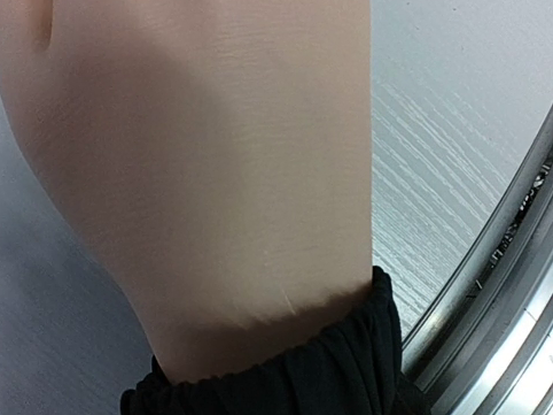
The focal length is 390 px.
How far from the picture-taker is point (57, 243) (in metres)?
0.106

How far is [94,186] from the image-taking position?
0.067m

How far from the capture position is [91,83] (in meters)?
0.063

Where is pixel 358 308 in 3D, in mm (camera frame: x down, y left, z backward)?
(18, -14, -67)

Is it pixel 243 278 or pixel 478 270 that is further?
pixel 478 270

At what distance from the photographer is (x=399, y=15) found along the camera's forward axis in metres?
0.121

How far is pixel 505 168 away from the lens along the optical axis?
0.415 feet

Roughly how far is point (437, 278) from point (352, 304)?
0.064 meters

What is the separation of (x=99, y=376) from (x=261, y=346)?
0.074 meters

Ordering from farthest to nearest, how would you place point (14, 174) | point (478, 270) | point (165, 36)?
point (478, 270) > point (14, 174) > point (165, 36)

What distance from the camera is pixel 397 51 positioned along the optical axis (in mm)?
121

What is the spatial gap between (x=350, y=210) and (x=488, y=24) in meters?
0.113

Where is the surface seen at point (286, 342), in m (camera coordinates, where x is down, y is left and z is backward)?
(0.024, -0.002, -0.067)

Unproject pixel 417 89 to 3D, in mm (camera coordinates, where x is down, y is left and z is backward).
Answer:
(-40, -47, -121)

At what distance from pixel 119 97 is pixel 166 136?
0.012 meters

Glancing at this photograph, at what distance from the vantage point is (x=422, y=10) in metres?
0.122

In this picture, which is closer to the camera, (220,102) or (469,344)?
(220,102)

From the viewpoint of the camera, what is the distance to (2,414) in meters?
0.102

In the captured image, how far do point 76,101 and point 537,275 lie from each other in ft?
0.486

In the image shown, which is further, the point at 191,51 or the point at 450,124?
the point at 450,124

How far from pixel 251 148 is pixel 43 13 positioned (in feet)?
0.182

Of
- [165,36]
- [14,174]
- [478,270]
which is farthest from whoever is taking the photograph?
[478,270]

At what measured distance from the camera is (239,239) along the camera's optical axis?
0.065m
